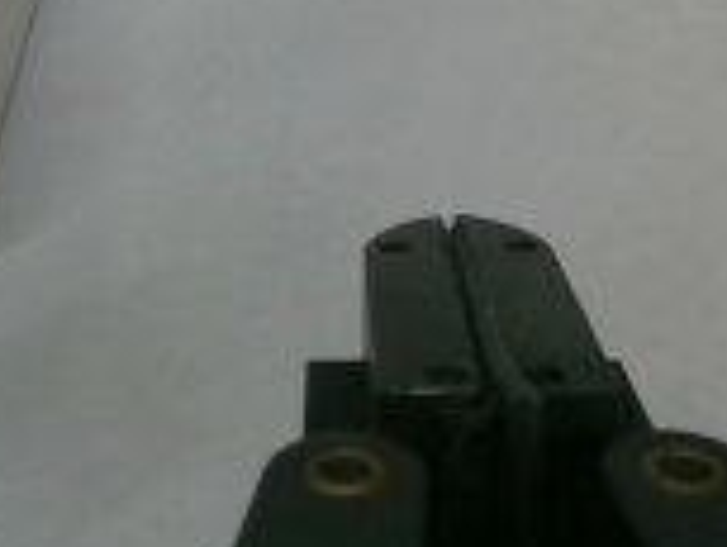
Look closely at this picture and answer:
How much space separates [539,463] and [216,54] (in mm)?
127

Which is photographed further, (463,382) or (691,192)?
(691,192)

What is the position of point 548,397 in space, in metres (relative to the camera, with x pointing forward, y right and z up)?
(0.080, 0.014, -0.010)

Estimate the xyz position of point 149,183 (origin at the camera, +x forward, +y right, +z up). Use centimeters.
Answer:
(17.8, -3.7, 1.6)

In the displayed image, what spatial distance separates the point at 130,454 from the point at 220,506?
0.016 m

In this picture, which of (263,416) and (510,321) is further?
(263,416)

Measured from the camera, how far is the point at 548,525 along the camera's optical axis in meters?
0.080

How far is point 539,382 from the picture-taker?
0.084 meters

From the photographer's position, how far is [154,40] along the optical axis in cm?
18.9

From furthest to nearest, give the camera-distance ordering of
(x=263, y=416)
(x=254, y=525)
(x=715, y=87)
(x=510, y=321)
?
1. (x=715, y=87)
2. (x=263, y=416)
3. (x=510, y=321)
4. (x=254, y=525)

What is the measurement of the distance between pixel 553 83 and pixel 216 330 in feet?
0.246

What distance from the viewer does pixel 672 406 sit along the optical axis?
0.540ft

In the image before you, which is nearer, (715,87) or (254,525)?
(254,525)

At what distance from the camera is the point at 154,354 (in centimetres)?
16.7

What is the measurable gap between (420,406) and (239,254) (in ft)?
0.314

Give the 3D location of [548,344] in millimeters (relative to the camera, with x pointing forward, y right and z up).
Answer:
(88, 16, -6)

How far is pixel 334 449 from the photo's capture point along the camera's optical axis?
0.076 metres

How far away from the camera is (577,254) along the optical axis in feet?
0.571

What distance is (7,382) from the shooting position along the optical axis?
16.5 centimetres

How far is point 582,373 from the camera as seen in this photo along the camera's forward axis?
0.275 ft

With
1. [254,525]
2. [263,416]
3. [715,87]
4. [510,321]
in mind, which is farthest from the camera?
[715,87]

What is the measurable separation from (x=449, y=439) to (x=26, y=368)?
4.08 inches
